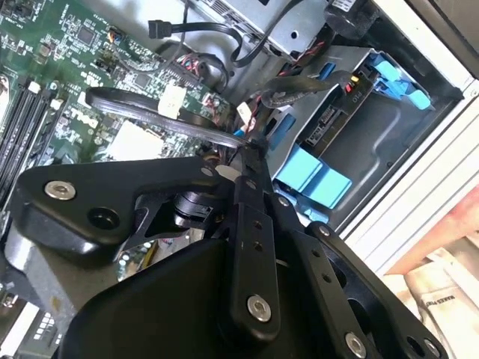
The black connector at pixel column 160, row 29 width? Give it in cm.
About 1.8 cm
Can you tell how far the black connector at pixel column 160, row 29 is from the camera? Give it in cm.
About 24.2 cm
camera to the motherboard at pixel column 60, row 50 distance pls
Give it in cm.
About 26.3 cm
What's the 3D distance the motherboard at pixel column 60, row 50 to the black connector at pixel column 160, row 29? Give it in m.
About 0.098 m
